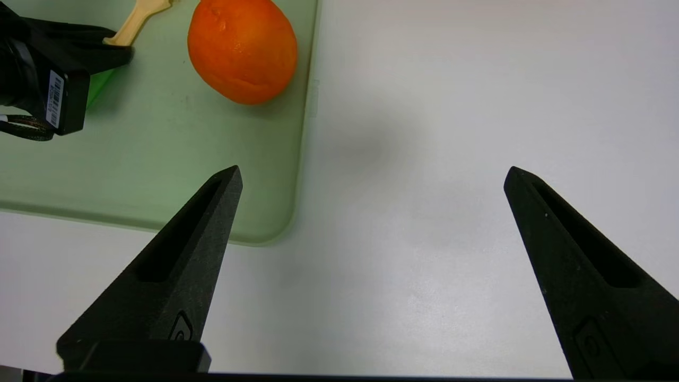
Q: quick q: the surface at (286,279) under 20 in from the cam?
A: yes
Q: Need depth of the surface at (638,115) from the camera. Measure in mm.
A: 263
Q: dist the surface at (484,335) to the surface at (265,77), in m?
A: 0.255
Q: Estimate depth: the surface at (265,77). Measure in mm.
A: 234
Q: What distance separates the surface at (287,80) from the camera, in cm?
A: 25.5
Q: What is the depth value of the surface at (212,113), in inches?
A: 11.5
